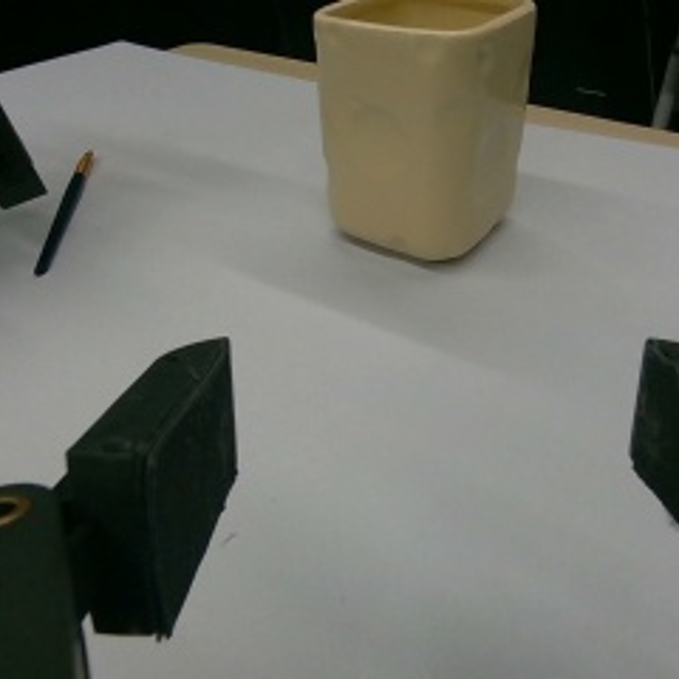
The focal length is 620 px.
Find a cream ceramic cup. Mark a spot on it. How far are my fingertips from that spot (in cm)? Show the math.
Where the fingertips would meet: pixel (429, 374), depth ≈ 11.2 cm
Cream ceramic cup: pixel (425, 60), depth ≈ 24.4 cm
Forward = object depth - fingertip depth = 24.4 - 11.2 = 13.2 cm
Right of the fingertips ≈ 0.9 cm
Down from the fingertips ≈ -11.7 cm
Distance = √(forward² + right² + down²) = √(13.2² + 0.9² + (-11.7)²) = 17.7 cm
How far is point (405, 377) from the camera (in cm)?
25.0
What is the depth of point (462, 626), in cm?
17.2
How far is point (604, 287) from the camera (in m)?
0.30
